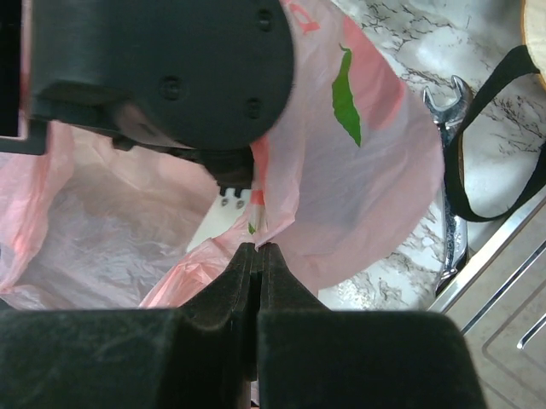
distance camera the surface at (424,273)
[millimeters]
approximately 330 mm
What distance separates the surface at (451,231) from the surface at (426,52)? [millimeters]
approximately 171 mm
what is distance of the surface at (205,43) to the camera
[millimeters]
approximately 94 mm
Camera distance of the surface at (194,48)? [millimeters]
approximately 92 mm
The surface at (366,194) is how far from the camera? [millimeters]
approximately 192 mm
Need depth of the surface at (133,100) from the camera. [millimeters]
approximately 87 mm
